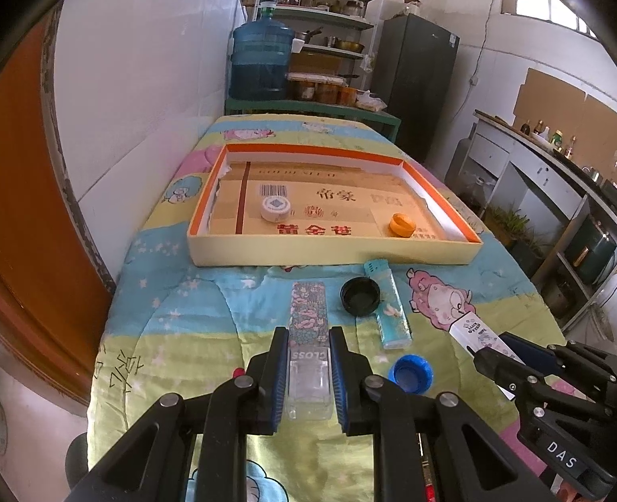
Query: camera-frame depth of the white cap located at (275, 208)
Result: roughly 24.1 cm
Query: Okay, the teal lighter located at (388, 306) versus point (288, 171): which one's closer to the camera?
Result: the teal lighter located at (388, 306)
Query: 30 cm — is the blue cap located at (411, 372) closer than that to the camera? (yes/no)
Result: yes
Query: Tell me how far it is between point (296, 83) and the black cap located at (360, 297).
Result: roughly 109.5 cm
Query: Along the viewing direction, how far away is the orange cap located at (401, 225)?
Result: roughly 27.5 cm
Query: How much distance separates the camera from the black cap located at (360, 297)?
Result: roughly 18.0 cm
